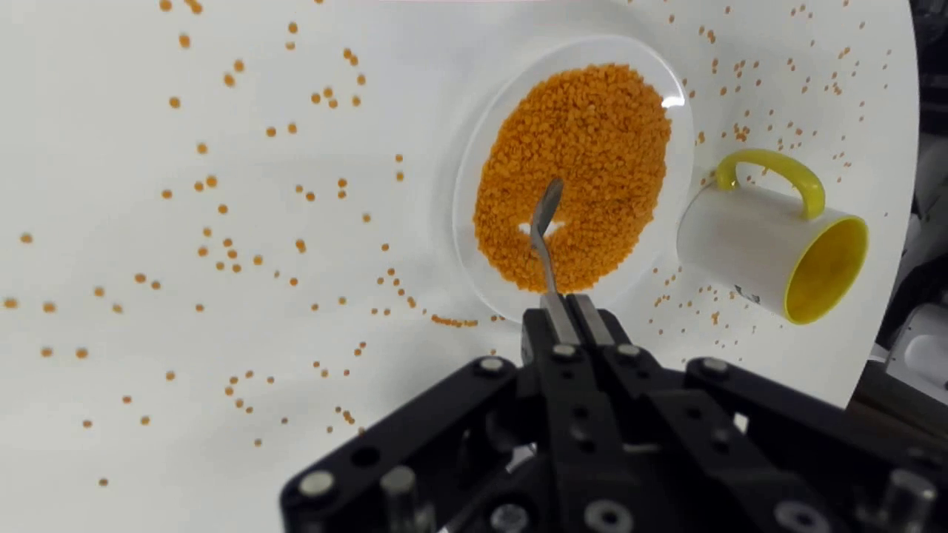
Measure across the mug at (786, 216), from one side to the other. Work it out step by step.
True size ≈ 9.5 cm
Edge pixels: (741, 295), (812, 172)
Size in the image = √((812 - 741)² + (295 - 172)²) = 142 px
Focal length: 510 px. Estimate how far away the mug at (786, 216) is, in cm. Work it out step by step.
Depth = focal length × true size / size in the image = 510 × 9.5 / 142 = 34.1 cm
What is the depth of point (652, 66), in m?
0.311
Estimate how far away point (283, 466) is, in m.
0.325
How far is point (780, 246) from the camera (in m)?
0.334
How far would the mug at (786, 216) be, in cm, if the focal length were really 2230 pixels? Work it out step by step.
Depth = focal length × true size / size in the image = 2230 × 9.5 / 142 = 149.2 cm
